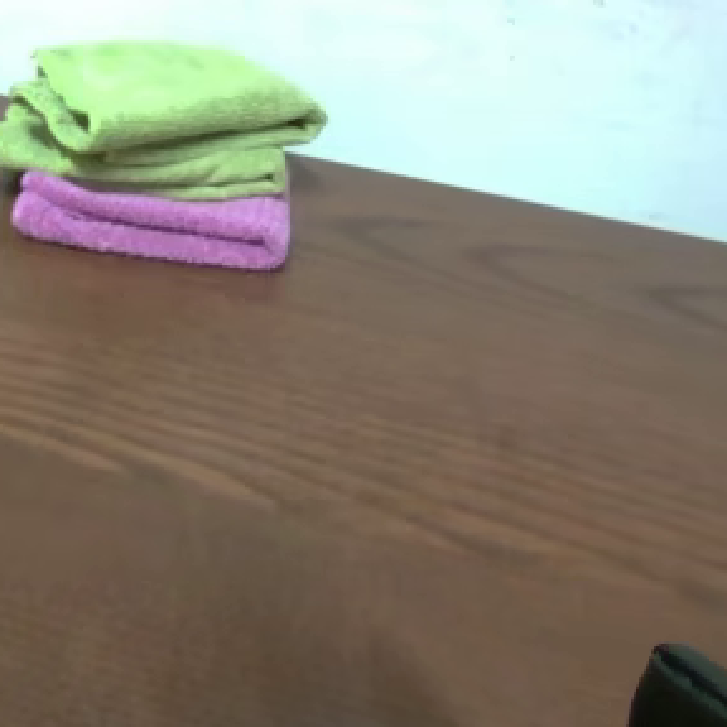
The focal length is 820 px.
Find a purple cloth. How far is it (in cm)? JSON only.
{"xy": [225, 233], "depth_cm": 45.4}
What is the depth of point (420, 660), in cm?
27.7
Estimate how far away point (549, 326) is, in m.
0.457
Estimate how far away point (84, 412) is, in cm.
35.4
